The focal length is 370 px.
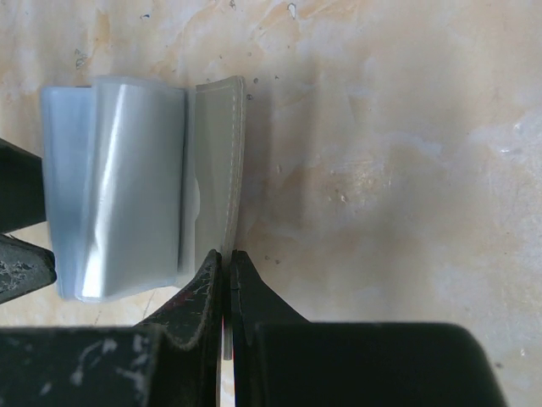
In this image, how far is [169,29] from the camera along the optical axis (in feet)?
0.596

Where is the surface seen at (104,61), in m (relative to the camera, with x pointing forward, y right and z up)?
(0.204, -0.096, 0.082)

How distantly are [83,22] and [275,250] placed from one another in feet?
0.579

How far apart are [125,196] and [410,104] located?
0.120 meters

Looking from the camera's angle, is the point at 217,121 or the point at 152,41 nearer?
the point at 217,121

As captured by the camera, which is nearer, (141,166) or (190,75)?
(141,166)

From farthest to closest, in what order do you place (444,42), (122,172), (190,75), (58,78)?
1. (58,78)
2. (190,75)
3. (122,172)
4. (444,42)

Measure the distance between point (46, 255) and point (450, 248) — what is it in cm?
14.3

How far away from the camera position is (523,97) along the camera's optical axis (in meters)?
0.124

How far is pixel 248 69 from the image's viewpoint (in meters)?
0.165

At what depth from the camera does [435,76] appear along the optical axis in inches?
5.27

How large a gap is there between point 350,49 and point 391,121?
0.033 m

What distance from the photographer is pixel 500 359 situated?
0.441 feet

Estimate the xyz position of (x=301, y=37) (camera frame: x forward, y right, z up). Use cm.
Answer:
(15.3, 1.2, 6.8)

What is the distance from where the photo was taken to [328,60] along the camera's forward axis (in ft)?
0.490

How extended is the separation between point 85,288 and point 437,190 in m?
0.150

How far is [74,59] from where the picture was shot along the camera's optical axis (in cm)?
21.4

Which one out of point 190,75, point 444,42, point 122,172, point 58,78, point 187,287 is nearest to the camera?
point 187,287

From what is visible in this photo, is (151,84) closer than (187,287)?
No

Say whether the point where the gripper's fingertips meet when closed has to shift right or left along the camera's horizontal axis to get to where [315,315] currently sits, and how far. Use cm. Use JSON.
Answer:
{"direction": "right", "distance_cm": 3.6}

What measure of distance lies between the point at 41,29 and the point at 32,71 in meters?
0.029

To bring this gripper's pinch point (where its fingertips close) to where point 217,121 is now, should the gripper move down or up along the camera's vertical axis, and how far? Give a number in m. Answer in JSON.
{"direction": "up", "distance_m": 0.056}

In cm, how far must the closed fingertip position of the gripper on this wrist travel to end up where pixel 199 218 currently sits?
3.0

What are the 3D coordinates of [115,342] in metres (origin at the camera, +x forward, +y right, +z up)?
(0.031, -0.014, -0.012)

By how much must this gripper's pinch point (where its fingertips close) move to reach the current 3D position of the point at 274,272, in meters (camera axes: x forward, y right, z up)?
(0.022, 0.018, -0.010)

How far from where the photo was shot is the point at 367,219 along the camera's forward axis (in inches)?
5.87

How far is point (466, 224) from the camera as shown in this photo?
135mm
